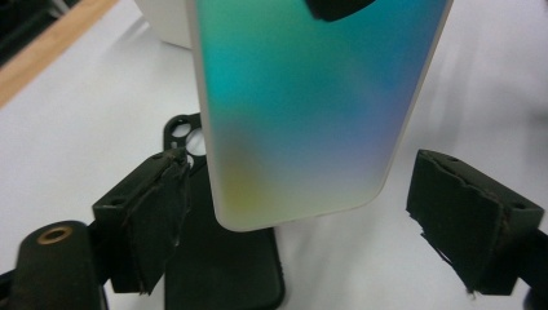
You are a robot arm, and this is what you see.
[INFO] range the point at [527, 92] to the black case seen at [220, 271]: 28.3 cm
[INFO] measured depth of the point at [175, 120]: 24.3 cm
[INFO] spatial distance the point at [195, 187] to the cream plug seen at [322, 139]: no cream plug in view
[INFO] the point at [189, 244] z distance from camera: 19.2 cm
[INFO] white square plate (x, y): not visible
